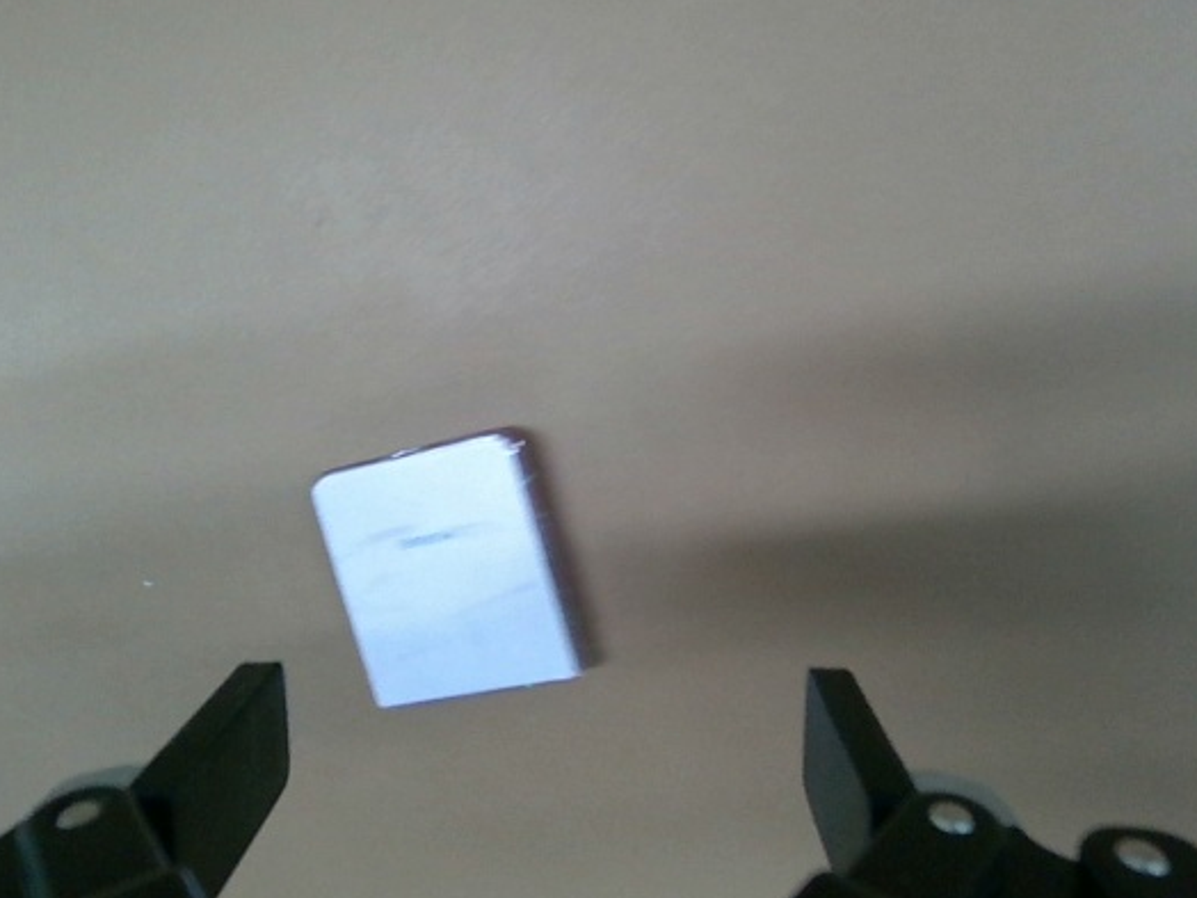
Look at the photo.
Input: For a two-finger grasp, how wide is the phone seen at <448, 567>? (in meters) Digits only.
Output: 0.08
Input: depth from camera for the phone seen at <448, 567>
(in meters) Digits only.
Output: 0.29
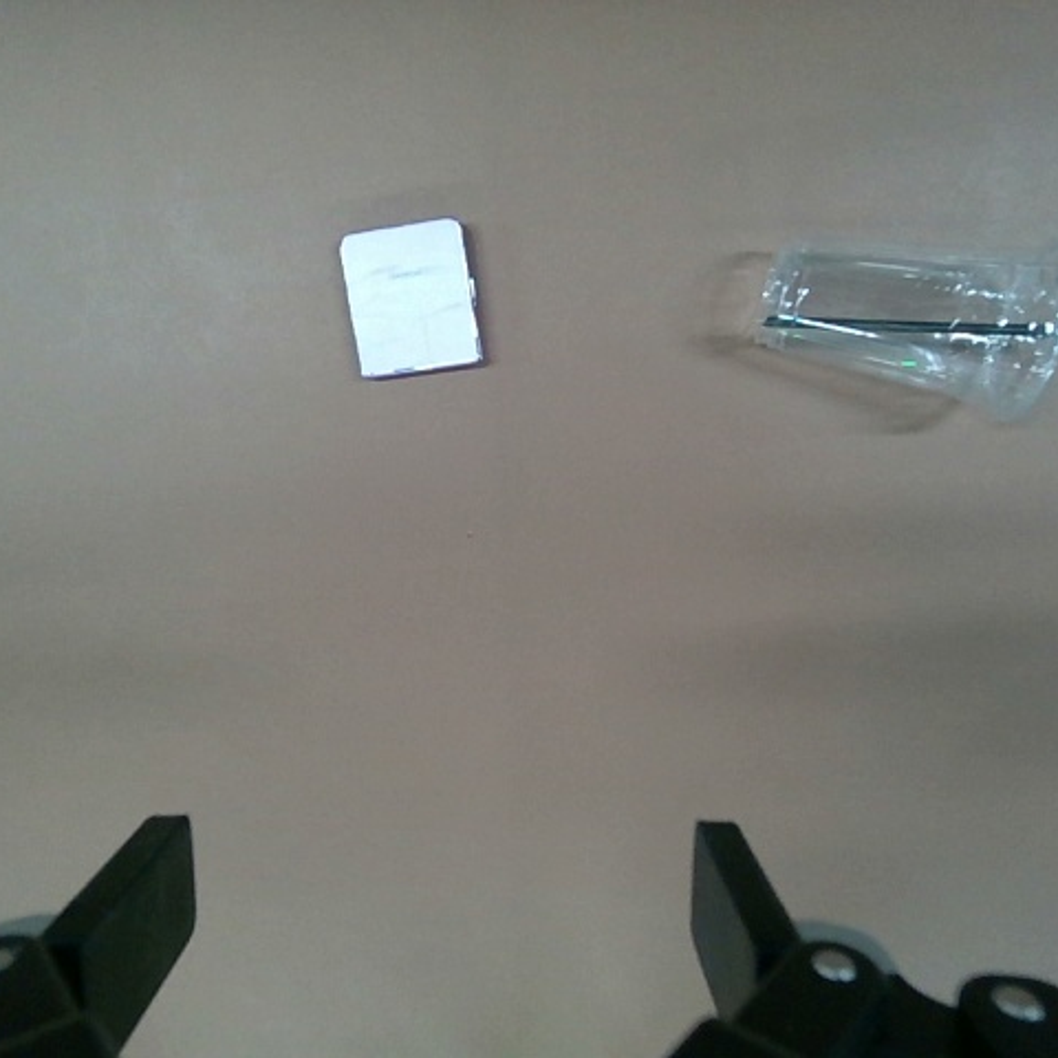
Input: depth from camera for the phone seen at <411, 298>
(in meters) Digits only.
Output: 0.52
